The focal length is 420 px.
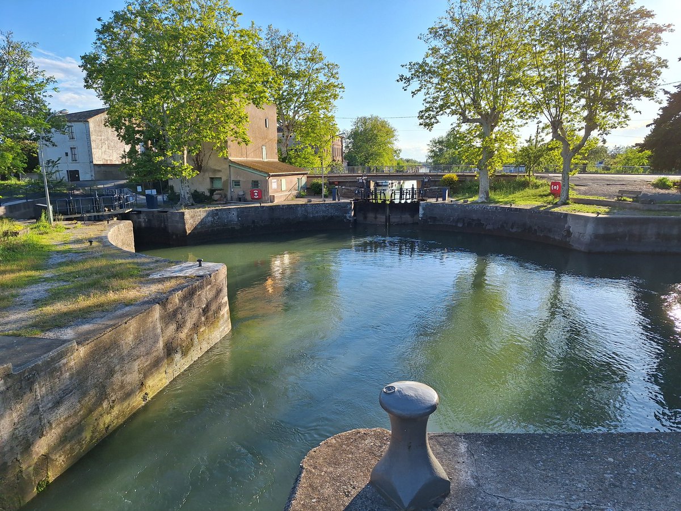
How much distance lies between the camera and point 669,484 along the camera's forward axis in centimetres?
356

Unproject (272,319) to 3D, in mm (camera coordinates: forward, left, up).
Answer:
(12188, 2003, -1870)

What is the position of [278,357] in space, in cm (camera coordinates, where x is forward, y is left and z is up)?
(966, 143, -238)

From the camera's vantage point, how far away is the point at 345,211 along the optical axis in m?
29.7

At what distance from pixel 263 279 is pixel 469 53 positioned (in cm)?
2106

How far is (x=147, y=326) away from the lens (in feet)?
24.6

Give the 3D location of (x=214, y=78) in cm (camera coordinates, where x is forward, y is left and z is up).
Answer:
(2528, 767, 1077)

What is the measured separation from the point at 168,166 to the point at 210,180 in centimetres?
570

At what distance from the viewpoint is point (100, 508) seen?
5.45 meters

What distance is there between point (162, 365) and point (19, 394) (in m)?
3.09

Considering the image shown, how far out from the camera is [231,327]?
37.4ft

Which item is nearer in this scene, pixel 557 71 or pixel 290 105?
pixel 557 71

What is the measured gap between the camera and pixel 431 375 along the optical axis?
8.94 m

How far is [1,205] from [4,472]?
67.0 ft

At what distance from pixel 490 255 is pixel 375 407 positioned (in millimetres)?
15883

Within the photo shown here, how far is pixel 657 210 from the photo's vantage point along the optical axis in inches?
880

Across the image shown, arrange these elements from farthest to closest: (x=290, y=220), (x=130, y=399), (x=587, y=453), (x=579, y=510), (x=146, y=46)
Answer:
(x=290, y=220), (x=146, y=46), (x=130, y=399), (x=587, y=453), (x=579, y=510)

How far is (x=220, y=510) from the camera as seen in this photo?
5383 mm

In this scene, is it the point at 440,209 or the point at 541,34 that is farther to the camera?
the point at 440,209

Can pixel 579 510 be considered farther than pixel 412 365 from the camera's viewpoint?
No

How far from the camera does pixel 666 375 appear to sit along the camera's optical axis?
8867 millimetres

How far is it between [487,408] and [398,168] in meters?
36.9

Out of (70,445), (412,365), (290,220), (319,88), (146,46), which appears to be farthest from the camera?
(319,88)
